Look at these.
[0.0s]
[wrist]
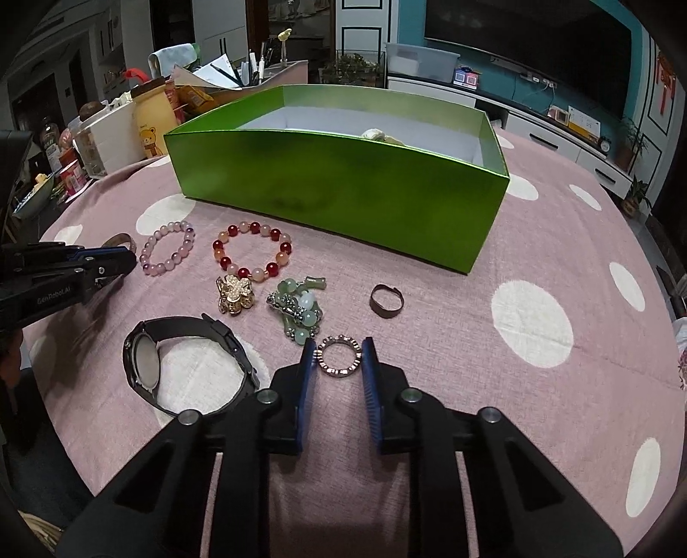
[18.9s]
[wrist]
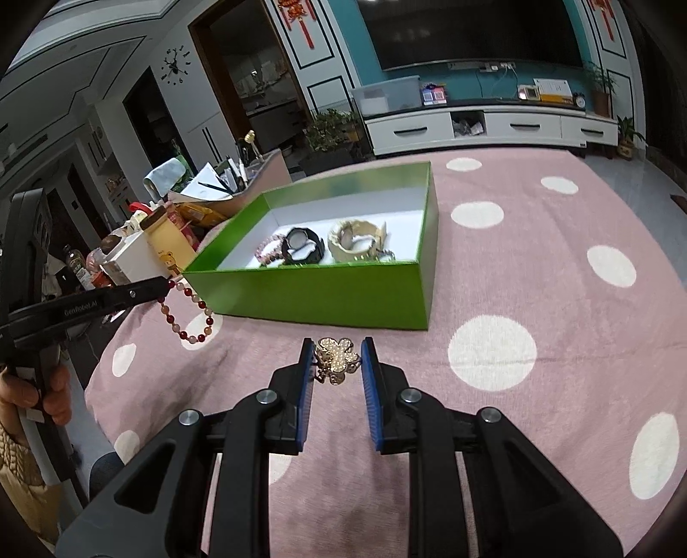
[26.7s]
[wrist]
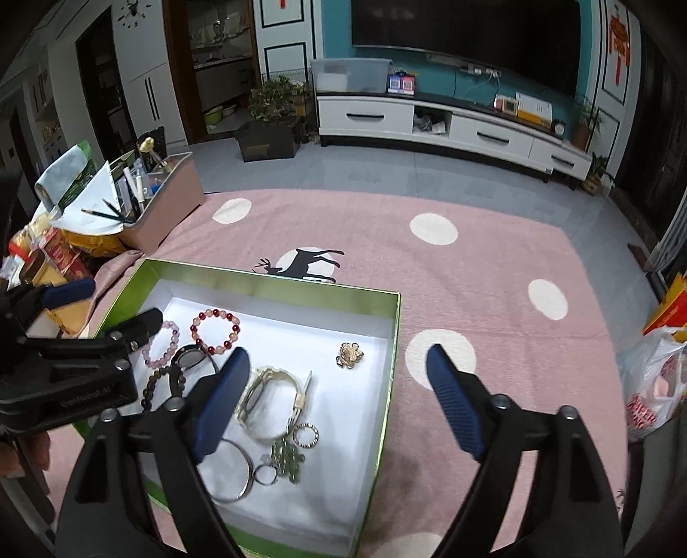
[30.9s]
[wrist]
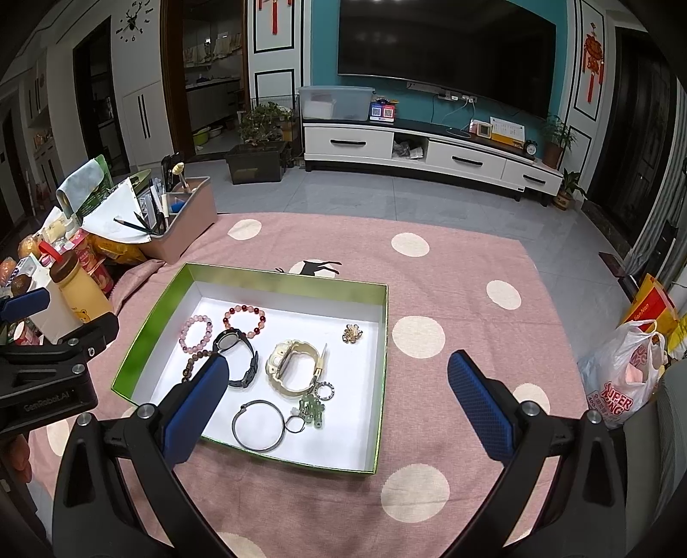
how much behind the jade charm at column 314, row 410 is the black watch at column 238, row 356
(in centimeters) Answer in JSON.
{"estimate_cm": 5.4}
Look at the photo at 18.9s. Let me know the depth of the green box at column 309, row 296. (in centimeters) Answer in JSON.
{"estimate_cm": 22.5}
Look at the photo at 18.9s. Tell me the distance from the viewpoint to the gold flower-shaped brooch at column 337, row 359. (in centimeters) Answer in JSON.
{"estimate_cm": 11.6}
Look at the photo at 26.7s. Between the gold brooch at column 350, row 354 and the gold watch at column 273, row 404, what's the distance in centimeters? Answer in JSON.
{"estimate_cm": 8.5}
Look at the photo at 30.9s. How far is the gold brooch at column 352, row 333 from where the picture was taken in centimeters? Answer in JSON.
{"estimate_cm": 33.1}
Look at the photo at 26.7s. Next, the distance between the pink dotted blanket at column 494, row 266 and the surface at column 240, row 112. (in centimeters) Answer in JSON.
{"estimate_cm": 360.3}
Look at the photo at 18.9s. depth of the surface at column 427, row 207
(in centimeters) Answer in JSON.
{"estimate_cm": 21.6}
